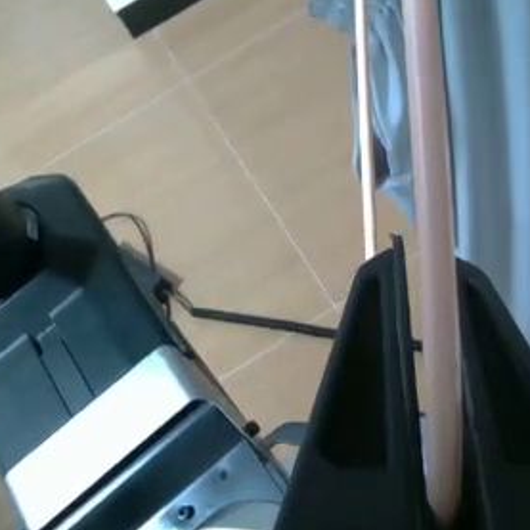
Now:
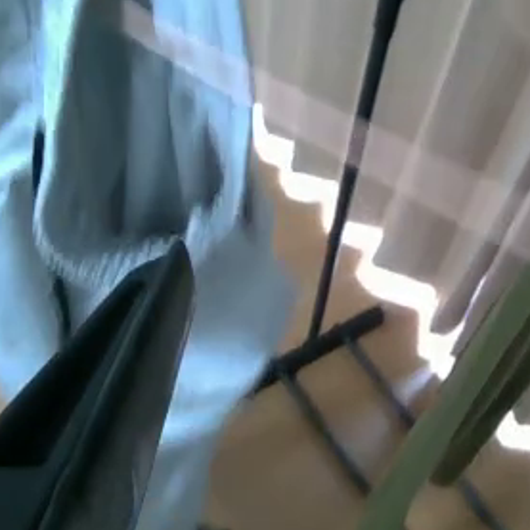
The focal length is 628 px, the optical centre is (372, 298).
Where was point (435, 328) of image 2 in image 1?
out of view
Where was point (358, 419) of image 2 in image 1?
out of view
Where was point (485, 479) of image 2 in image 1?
out of view
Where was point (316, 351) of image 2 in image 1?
out of view
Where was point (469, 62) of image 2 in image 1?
out of view
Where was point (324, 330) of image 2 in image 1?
out of view
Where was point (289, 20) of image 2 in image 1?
out of view
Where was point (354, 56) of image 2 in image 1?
out of view
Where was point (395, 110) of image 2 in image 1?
out of view
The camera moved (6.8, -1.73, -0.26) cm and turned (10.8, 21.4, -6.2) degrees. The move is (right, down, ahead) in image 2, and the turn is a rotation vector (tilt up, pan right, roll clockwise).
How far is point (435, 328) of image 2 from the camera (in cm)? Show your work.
Same point in image 1: out of view, so can't triangulate
Depth by eye ~ 128.8 cm
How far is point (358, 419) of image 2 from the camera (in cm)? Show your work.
Same point in image 1: out of view, so can't triangulate
Depth by eye ~ 118.5 cm
